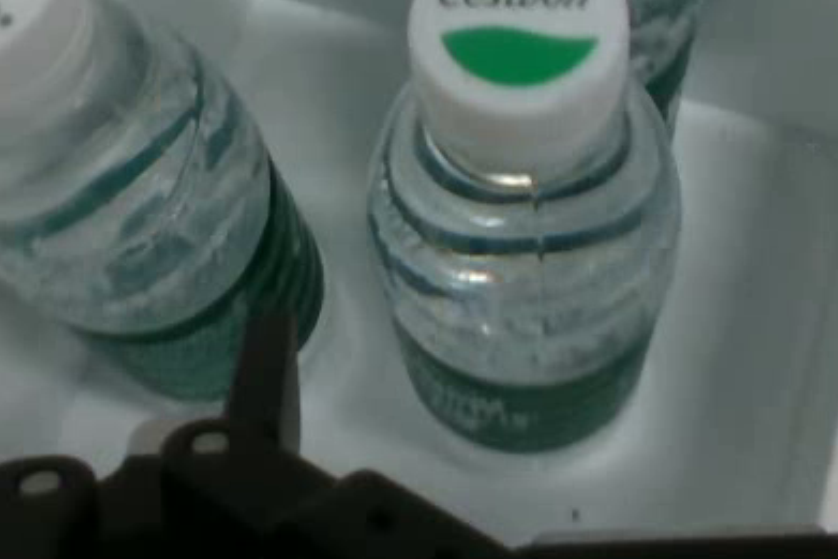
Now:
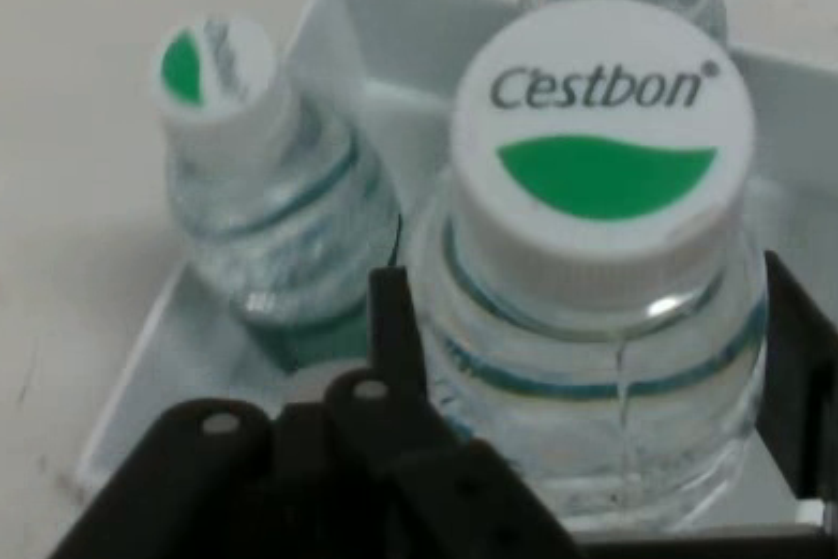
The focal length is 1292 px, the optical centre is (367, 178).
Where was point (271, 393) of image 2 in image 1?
[130, 393]
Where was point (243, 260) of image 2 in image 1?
[43, 254]
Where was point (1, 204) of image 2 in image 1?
out of view
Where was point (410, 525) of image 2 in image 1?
on the gripper
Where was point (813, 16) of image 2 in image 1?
out of view
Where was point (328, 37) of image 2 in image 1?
out of view
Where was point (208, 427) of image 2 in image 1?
on the gripper
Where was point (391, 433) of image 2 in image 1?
on the gripper
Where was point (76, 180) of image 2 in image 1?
out of view
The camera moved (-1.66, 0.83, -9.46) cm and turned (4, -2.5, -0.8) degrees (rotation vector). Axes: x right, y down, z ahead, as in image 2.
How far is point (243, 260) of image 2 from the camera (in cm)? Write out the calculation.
Same point in image 1: (43, 254)
Lens distortion: small
Without the rotation = (43, 254) rotated by (-4, 2.5, 0.8) degrees = (99, 340)
Parallax in x = 99 - 243 = -144 px
Pixels from centre = 99 - 367 = -268 px
Depth = (focal length * move right - pixels from centre * move ahead) / parallax = (1292 * (-1.66) - (-268) * (-9.46)) / (-144) = (-2144.72 - 2535.28) / (-144) = -4680 / (-144) = 32.5 cm
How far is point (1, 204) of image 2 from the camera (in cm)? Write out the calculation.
Same point in image 1: out of view, so can't triangulate
Depth ≈ 51.0 cm
